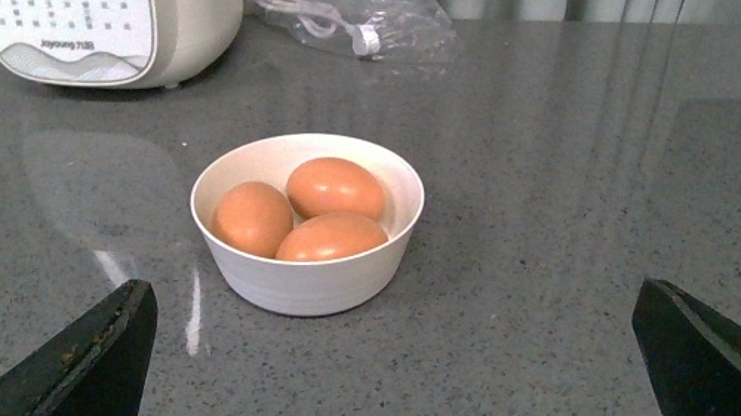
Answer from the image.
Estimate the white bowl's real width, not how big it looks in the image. 10.9 centimeters
